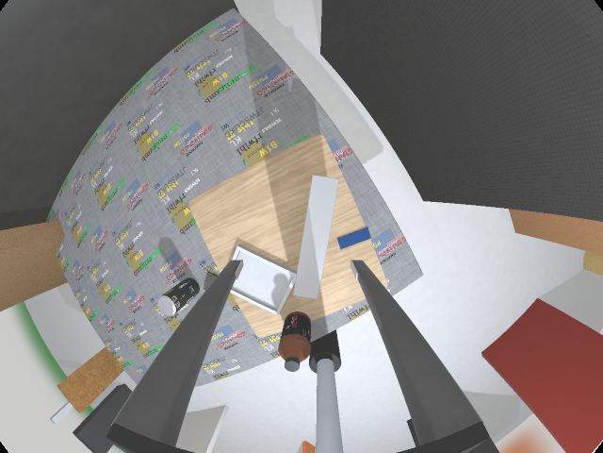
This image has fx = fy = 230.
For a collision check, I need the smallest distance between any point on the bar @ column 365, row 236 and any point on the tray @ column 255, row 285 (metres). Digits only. 0.113
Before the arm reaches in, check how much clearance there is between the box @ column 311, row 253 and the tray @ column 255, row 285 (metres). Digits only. 0.038
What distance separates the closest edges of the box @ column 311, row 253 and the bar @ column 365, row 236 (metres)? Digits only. 0.039
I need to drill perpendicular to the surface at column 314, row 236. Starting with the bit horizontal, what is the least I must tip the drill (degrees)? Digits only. 90
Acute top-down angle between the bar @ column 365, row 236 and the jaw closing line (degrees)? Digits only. 21
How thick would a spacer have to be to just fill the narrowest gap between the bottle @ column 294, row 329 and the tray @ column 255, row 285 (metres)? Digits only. 0.023
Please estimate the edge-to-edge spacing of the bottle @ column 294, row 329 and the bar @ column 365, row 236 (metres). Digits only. 0.189
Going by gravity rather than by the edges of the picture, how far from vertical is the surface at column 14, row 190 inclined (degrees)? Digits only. 0
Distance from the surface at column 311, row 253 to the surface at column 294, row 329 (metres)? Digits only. 0.251
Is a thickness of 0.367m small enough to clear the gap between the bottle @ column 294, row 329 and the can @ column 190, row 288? No.
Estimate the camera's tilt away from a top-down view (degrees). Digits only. 8
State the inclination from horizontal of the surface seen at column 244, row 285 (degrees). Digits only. 0
